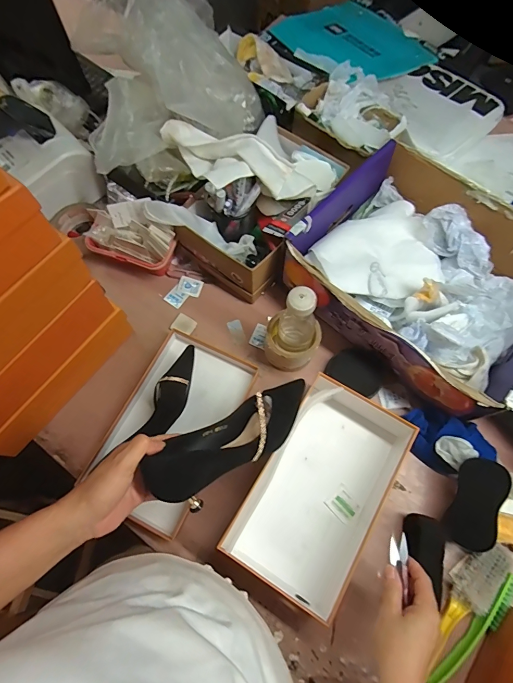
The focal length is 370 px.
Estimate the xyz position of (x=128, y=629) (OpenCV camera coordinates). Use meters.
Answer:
(-0.097, 0.220, 0.283)

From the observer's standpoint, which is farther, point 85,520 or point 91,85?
point 91,85

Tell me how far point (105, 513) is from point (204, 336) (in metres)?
0.376

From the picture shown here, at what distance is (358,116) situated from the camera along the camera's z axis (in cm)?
78.9

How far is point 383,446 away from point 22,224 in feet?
1.920

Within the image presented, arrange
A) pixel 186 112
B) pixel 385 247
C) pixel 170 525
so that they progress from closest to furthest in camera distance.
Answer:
pixel 170 525
pixel 186 112
pixel 385 247

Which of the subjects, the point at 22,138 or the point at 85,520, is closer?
the point at 85,520

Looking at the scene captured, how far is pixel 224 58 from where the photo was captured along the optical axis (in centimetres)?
67.7

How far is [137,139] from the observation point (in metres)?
0.640

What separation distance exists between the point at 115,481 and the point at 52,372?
0.278 m

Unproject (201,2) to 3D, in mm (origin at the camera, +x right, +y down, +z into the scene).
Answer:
(-98, -600, 666)

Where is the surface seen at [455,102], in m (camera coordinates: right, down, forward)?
(0.459, -0.550, 0.862)

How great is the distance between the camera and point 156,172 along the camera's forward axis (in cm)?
64.1

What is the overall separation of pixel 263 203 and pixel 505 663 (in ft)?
2.493

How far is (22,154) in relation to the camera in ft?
2.283

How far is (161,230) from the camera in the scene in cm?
67.9

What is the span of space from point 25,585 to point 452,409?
0.593 m

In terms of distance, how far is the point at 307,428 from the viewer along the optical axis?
61.7 centimetres

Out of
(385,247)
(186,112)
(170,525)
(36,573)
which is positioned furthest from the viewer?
(385,247)

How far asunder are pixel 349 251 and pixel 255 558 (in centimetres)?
51.6

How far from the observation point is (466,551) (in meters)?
0.564

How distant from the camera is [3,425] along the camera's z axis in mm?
540

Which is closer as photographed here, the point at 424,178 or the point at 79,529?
the point at 79,529
